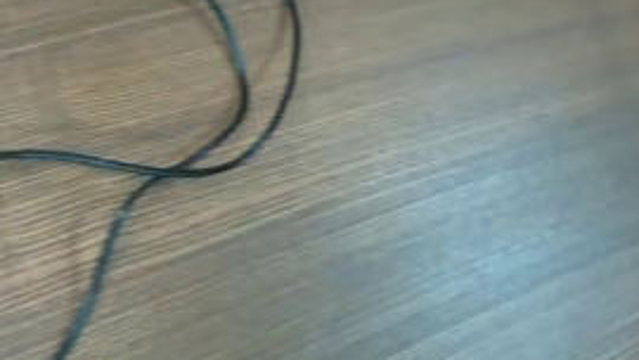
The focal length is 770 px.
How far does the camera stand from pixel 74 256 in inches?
12.50

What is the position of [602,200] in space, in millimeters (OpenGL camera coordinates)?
(166, -11, -450)

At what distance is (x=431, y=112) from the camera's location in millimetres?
410

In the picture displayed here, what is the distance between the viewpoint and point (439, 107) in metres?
0.413

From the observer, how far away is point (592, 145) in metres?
0.455

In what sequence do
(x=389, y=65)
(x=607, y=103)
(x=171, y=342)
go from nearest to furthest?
1. (x=171, y=342)
2. (x=389, y=65)
3. (x=607, y=103)

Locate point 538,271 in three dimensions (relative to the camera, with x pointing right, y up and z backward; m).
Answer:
(0.118, -0.049, -0.418)

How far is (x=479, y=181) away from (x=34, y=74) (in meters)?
0.230

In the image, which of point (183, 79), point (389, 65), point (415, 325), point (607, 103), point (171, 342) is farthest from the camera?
point (607, 103)

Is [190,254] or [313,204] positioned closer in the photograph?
[190,254]

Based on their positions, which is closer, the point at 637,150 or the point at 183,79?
the point at 183,79

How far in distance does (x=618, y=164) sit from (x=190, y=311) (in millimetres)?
276

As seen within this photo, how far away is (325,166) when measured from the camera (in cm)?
37.6

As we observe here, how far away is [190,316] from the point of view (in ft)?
1.091

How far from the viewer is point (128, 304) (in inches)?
12.72

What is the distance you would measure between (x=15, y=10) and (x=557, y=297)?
0.308 metres

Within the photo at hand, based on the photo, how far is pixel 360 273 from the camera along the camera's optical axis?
372 millimetres

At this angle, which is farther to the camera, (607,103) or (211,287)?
(607,103)

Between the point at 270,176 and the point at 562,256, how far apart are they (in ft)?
0.576

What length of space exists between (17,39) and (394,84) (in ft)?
0.610

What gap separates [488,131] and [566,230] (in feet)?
0.235

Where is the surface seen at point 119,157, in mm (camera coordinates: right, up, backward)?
(-87, 10, -333)

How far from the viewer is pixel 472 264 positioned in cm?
40.0
